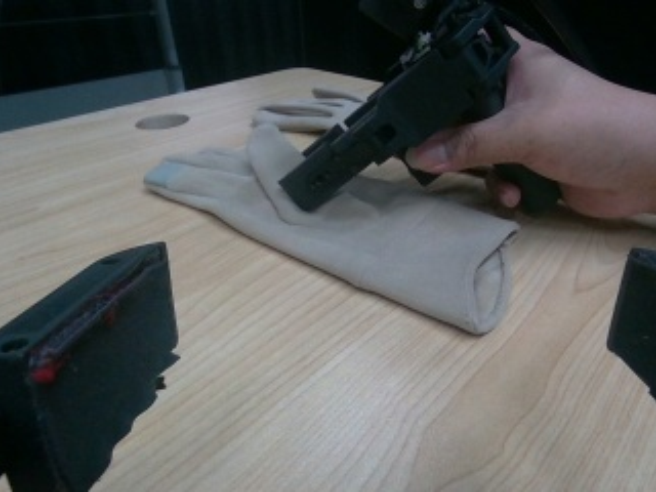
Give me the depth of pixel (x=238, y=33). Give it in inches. 39.1 inches.
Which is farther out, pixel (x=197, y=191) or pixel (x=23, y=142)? Pixel (x=23, y=142).
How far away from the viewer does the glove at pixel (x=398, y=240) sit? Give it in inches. 9.4 inches.
